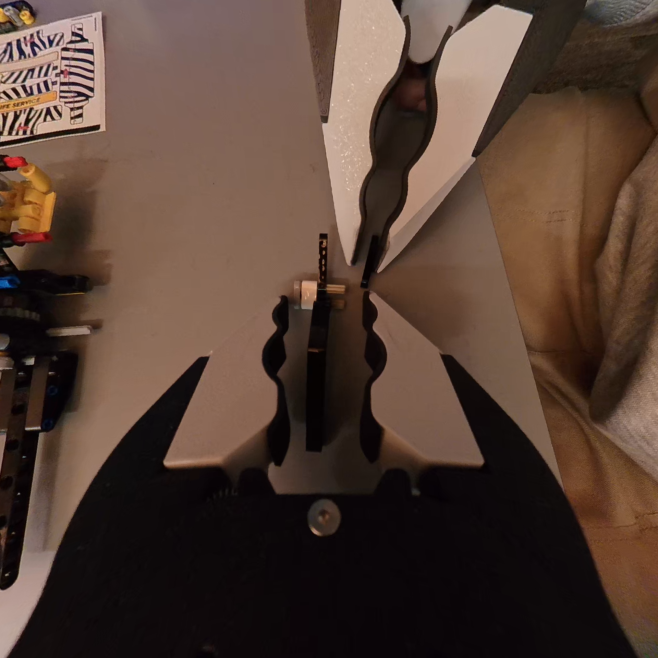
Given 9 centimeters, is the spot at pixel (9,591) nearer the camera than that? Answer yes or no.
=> no
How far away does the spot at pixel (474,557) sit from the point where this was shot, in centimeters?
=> It's 4.5 centimeters away.
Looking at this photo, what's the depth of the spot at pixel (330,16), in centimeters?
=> About 9.9 centimeters.
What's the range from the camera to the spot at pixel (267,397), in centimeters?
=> Estimated at 7.9 centimeters.
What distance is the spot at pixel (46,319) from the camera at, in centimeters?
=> That's 15.8 centimeters.
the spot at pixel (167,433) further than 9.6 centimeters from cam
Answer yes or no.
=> no
